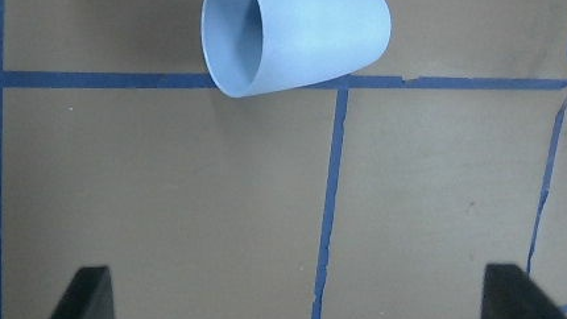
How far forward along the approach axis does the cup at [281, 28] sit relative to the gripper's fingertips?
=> About 0.201 meters.
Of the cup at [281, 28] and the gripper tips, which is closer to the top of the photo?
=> The cup at [281, 28].
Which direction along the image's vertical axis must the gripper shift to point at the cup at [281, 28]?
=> Up.
